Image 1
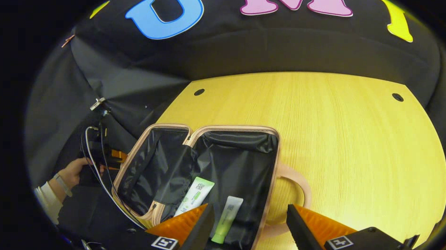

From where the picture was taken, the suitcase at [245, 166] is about 32 cm away.
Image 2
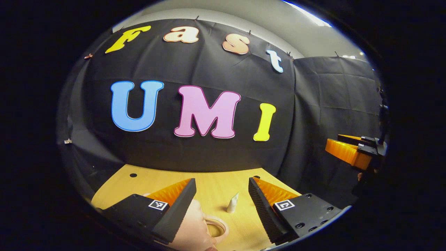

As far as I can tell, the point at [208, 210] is 37 cm from the camera.
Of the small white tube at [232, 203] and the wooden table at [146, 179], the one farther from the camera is the wooden table.
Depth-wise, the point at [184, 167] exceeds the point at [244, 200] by 21 cm.
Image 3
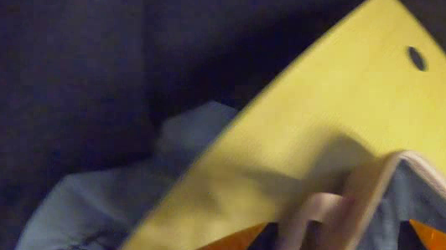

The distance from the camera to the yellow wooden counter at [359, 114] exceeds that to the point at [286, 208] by 6 cm.
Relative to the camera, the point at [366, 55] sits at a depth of 36 cm.
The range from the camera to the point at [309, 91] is 31 cm.
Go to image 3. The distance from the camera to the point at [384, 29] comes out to 39 cm.
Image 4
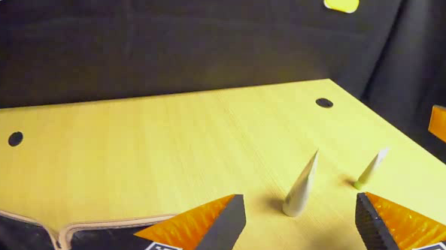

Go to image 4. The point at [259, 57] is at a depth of 59 cm.
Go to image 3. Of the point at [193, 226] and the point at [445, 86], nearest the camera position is the point at [193, 226].
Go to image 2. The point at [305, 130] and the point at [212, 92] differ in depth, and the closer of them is the point at [212, 92].
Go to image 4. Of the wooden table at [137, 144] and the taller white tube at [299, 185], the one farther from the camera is the wooden table.
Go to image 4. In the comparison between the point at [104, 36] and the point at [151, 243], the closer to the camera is the point at [151, 243].
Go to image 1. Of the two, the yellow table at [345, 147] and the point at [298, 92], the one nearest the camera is the yellow table at [345, 147].
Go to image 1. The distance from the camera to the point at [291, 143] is 35 cm.
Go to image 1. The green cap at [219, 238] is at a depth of 20 cm.
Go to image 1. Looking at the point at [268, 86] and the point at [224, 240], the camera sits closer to the point at [224, 240].
